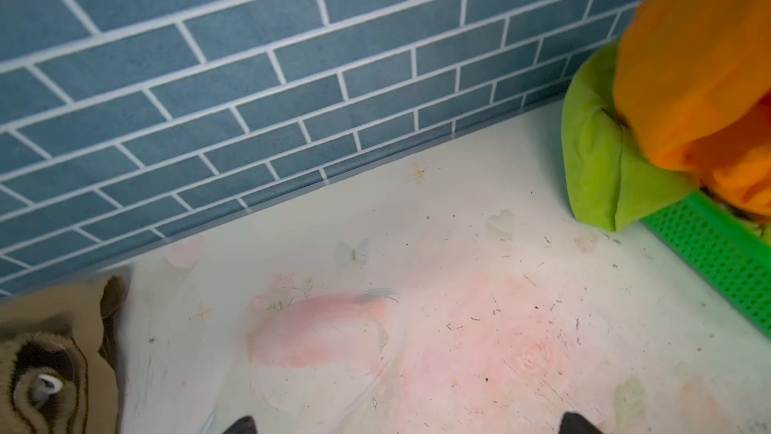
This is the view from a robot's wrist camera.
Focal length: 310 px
Please report the distance between the lens and the lime green shorts located at (601, 160).
322 millimetres
What distance along the pointing axis separates the jaws from the basket located at (748, 278)?
182 millimetres
Which way is the lime green shorts located at (601, 160) from the fingertips, left or right, and how far?
Right 208 millimetres
Is the basket located at (748, 278) located at the right of the gripper, in this picture? Answer yes or no.
Yes
In the robot's wrist image, does the tool tip move up or down to aim at the lime green shorts located at (601, 160)?
Up
